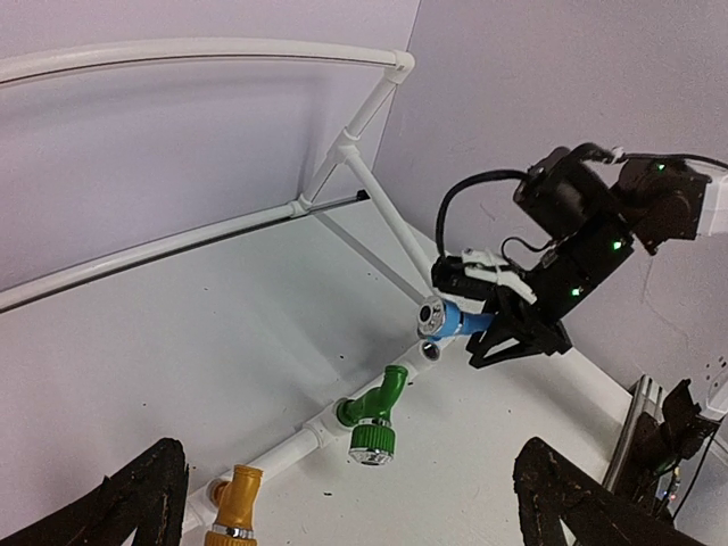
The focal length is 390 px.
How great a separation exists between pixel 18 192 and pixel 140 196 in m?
0.20

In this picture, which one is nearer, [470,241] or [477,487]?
[477,487]

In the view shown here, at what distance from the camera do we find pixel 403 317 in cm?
59.9

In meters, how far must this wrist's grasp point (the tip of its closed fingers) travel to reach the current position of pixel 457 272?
0.26

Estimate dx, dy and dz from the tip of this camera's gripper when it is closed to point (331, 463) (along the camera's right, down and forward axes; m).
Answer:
(-0.025, 0.162, 0.289)

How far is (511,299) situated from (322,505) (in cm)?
27.7

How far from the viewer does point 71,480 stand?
28.0cm

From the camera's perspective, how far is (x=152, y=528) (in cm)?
7.4

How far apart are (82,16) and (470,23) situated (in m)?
0.65

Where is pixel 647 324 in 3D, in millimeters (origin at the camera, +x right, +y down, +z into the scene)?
(521, 104, 546)

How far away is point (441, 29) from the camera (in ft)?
2.20

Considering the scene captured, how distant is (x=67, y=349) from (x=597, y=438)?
0.76m

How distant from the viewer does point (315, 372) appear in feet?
1.57

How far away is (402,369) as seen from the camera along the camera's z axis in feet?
1.04

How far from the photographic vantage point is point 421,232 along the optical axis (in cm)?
86.9

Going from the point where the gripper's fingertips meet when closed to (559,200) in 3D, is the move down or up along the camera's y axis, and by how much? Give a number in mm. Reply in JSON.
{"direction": "up", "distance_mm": 106}

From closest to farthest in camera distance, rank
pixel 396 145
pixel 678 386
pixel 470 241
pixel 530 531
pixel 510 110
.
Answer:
pixel 530 531 < pixel 678 386 < pixel 510 110 < pixel 470 241 < pixel 396 145

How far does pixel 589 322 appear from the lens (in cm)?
63.1

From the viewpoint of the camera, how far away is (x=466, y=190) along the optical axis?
75.5cm

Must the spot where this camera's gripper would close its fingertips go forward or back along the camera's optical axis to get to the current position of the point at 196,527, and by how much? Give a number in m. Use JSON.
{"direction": "forward", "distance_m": 0.189}

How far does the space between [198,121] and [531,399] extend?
657 mm

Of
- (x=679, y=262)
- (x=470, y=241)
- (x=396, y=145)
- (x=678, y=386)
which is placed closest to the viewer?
(x=678, y=386)

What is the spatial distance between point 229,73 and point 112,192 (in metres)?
0.25

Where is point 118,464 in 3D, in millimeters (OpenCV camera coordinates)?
(-244, 206, 315)

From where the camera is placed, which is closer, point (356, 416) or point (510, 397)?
point (356, 416)

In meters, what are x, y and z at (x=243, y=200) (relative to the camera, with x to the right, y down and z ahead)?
(-0.207, -0.122, 0.701)

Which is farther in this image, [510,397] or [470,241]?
[470,241]
